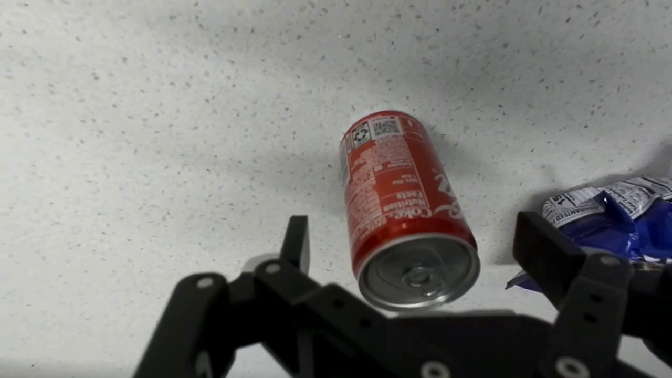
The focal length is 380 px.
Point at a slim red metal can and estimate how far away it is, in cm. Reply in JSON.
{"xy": [403, 193], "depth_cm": 16.9}
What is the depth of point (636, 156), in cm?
26.5
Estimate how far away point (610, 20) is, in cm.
20.6
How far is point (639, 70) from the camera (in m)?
0.23
